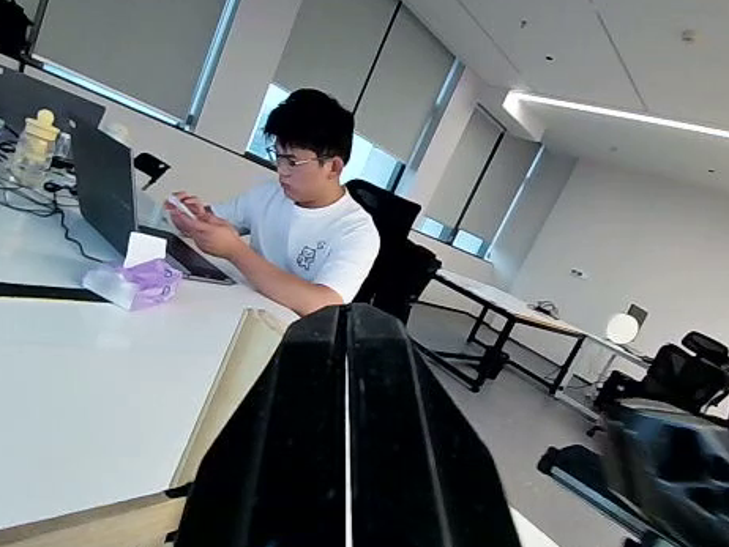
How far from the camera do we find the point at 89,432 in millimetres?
438

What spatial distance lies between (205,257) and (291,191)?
10.82 inches

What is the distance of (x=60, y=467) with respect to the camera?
386 millimetres

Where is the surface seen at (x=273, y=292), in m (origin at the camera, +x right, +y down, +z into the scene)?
(-0.214, 0.045, 1.110)

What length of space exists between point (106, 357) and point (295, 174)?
0.69 meters

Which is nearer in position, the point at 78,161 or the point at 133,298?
the point at 133,298

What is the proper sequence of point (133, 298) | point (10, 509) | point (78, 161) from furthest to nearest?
point (78, 161) > point (133, 298) > point (10, 509)

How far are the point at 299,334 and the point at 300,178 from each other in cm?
112.6

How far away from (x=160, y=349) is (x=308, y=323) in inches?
25.51

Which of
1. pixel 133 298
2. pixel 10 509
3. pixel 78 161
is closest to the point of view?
pixel 10 509

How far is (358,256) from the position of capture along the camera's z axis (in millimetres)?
1208

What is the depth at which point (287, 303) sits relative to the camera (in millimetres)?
1104

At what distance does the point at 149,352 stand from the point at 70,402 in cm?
17.0

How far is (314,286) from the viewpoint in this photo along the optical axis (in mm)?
1134

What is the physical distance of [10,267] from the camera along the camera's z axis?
687mm

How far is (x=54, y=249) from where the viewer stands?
82.6 cm

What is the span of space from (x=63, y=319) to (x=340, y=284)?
644 millimetres

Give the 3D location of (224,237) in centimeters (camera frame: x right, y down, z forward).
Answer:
(-31.9, -8.2, 107.3)

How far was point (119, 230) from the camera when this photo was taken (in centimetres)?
90.6

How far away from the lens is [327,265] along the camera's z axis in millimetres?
1187

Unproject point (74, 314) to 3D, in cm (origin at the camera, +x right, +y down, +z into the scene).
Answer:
(-40.5, 5.7, 64.3)

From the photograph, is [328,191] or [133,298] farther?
[328,191]
